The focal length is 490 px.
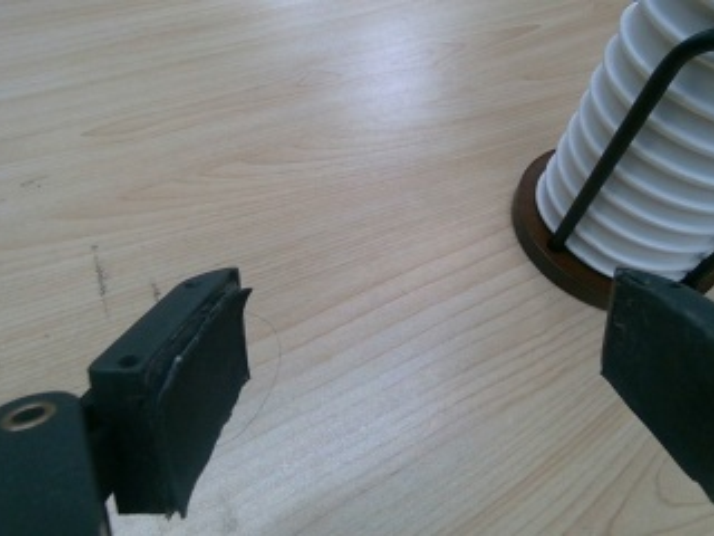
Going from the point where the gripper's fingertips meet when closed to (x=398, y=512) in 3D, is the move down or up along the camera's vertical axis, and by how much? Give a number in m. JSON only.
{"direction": "down", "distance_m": 0.080}

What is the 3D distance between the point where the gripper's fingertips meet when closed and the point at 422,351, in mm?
101

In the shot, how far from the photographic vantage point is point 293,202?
0.25m

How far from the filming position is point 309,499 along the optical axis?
0.17 meters

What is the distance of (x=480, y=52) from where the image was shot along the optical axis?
0.34 m

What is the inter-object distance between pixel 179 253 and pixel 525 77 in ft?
0.83

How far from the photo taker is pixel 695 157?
0.540 feet

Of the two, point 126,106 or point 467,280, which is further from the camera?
point 126,106

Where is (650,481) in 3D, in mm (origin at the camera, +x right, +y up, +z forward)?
(114, -83, 182)

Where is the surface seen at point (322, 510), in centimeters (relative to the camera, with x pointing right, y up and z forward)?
(-1.2, -8.6, 17.3)

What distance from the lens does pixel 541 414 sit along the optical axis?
7.70 inches

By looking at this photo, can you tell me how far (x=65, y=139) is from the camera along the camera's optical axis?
0.881 ft

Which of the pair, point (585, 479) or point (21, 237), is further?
point (21, 237)

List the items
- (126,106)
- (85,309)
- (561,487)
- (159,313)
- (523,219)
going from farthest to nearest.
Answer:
(126,106)
(523,219)
(85,309)
(561,487)
(159,313)

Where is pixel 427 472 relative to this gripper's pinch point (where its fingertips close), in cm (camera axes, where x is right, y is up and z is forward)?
(1.3, -6.9, 6.8)

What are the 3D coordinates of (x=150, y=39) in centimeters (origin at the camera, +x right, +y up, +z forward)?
(-13.7, 15.3, 32.6)

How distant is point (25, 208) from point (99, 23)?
0.17m

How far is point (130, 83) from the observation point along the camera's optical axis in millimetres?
298

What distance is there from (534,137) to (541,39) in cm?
11.4

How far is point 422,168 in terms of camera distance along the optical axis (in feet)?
0.89

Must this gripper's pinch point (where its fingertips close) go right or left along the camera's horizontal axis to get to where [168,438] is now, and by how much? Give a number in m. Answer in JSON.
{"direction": "left", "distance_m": 0.040}

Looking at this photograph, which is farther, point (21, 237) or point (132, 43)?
point (132, 43)

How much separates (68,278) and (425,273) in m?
0.16

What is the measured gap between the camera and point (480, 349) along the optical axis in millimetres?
211

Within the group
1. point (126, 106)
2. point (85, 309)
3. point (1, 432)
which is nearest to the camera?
point (1, 432)

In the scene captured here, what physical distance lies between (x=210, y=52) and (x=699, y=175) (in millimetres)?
288

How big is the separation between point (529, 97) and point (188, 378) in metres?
0.31
